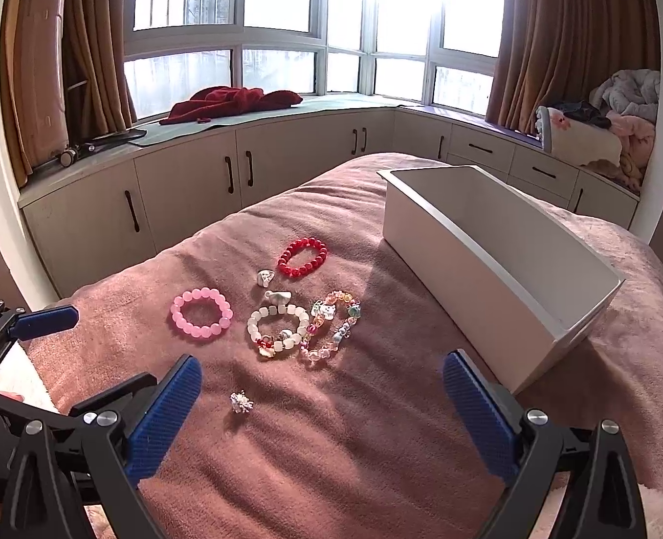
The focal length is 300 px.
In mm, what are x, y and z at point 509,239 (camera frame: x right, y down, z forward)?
(254, -42, 374)

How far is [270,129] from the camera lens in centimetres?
98.3

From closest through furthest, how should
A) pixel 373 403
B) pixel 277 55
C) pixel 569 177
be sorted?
pixel 373 403 → pixel 569 177 → pixel 277 55

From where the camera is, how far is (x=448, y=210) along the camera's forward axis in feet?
1.467

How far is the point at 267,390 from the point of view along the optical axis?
24.5 cm

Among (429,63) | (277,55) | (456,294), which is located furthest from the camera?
(429,63)

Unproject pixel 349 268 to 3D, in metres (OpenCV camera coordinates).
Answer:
(0.023, -0.002, 0.381)

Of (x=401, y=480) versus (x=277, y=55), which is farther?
(x=277, y=55)

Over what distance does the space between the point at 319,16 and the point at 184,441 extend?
7.418ft

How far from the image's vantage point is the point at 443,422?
218 millimetres

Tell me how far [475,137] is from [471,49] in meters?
0.910

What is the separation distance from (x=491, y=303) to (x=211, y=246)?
0.361m

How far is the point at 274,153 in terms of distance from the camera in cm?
104.7

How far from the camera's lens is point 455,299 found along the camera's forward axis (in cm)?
29.5

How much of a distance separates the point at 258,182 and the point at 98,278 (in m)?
0.655

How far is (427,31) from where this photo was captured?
160.7 centimetres

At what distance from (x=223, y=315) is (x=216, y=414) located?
0.116 meters

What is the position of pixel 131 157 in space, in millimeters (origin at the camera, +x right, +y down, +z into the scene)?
(-546, -306, 648)

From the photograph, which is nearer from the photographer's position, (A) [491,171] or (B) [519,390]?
(B) [519,390]

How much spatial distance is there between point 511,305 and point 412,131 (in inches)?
61.99

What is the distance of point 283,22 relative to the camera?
4.604ft

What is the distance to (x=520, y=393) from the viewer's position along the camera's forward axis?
235mm

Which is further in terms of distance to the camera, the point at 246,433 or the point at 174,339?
the point at 174,339
